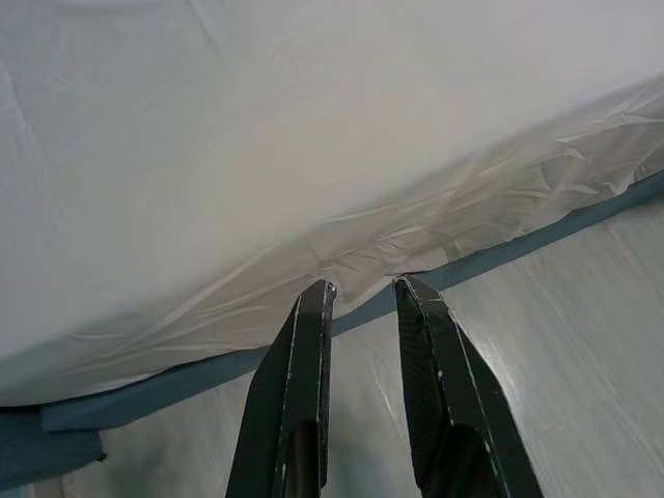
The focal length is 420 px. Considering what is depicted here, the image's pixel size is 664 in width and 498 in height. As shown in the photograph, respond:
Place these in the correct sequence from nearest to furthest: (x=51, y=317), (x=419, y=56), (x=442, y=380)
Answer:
(x=442, y=380) < (x=51, y=317) < (x=419, y=56)

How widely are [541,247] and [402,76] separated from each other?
1.801ft

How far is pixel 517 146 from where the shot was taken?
15.45 inches

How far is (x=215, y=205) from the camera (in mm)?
384

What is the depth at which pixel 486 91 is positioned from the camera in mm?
398

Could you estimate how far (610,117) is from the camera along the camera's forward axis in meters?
0.399

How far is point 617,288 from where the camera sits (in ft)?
2.601

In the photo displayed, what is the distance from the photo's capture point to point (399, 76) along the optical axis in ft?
1.360

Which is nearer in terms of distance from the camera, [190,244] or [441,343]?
[441,343]

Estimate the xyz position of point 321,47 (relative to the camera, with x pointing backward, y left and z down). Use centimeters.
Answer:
(-43.9, 1.6, -20.7)

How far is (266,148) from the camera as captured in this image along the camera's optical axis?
401 millimetres

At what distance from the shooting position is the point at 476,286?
786mm

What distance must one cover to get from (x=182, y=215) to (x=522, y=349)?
24.34 inches

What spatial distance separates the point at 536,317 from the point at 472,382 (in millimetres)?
776

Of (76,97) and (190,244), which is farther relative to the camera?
(76,97)

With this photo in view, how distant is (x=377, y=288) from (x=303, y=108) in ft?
0.747

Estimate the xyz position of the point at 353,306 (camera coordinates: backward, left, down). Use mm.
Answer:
(-539, -21, 75)

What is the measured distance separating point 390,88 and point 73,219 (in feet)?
1.057

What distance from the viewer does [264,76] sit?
433mm

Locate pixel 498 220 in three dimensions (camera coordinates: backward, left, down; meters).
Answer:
(-0.484, -0.183, -0.031)

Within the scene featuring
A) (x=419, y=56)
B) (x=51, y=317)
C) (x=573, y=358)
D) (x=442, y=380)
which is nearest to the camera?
(x=442, y=380)

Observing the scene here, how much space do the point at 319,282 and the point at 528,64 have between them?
0.398 meters

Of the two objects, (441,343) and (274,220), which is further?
(274,220)
